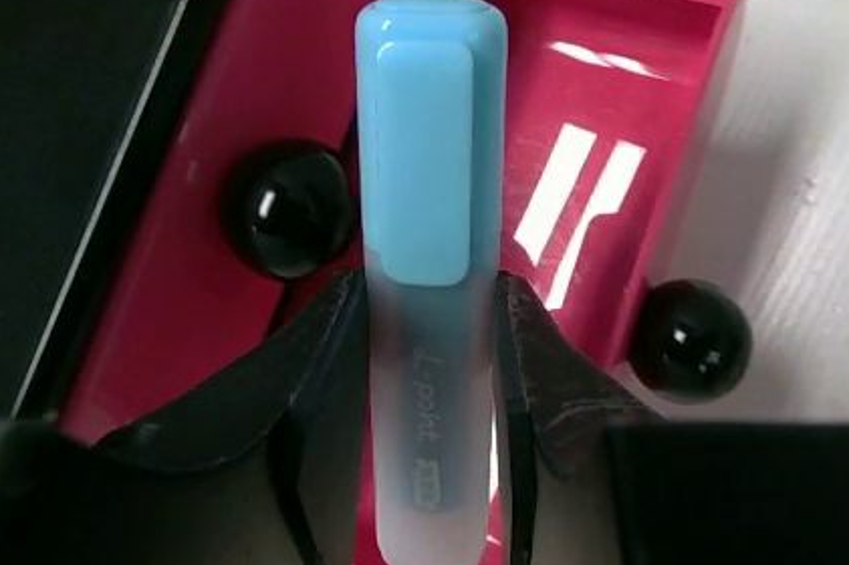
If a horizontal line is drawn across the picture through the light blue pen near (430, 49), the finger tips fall below it.
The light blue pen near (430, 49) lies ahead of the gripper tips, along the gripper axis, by 0.8 cm.
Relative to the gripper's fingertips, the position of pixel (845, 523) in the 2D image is lower.
